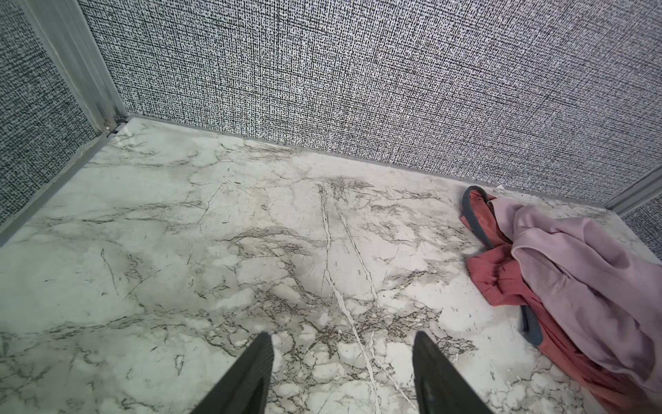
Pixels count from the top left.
1. If this photo were rotated 360 degrees, which side would the pale pink cloth at pixel x=596, y=286 be on, left or right?
1. left
2. right
2
2. Would someone who claims the pale pink cloth at pixel x=596, y=286 lies left of the image centre be mistaken?
1. yes
2. no
1
3. If this photo were rotated 180 degrees, would the rose-red garment at pixel x=495, y=272 end up right of centre?
1. no
2. yes
1
